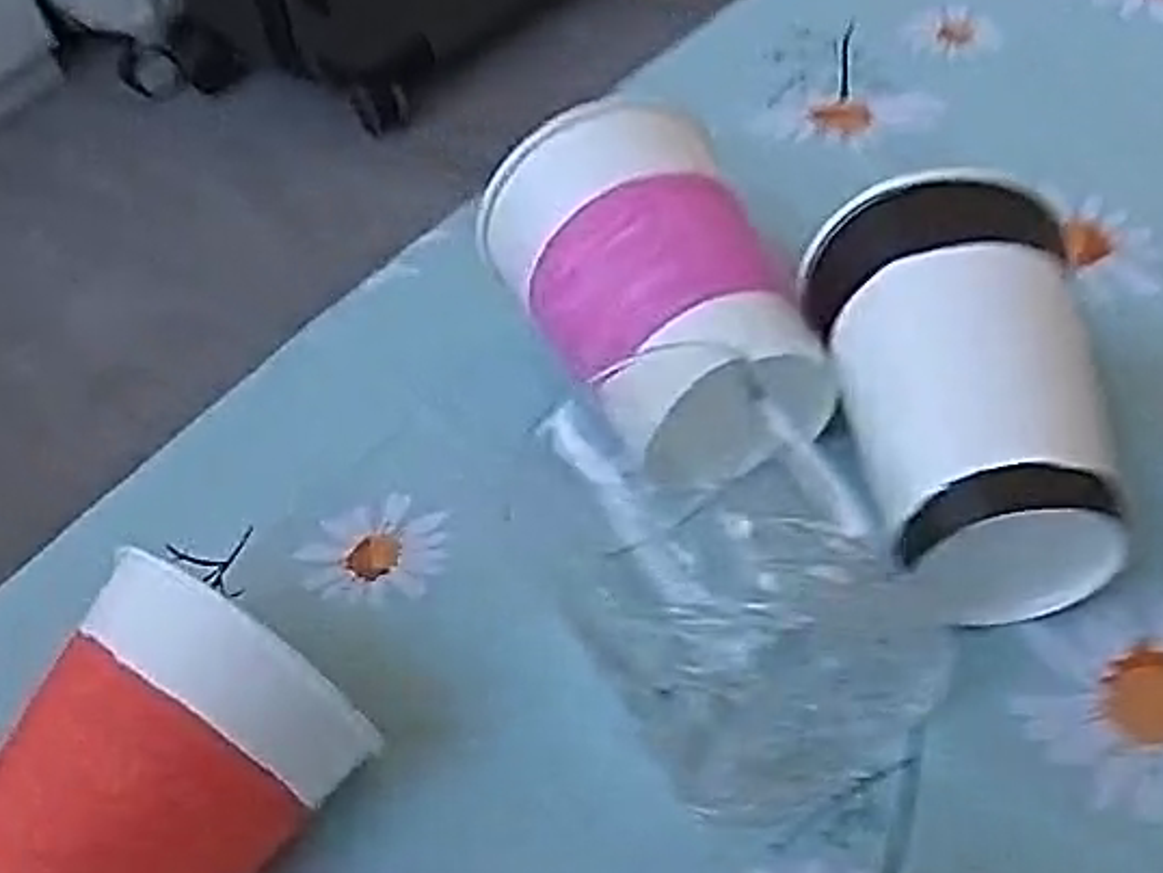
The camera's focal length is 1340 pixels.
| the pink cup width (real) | 6.1 centimeters. |
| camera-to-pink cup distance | 33.5 centimeters. |
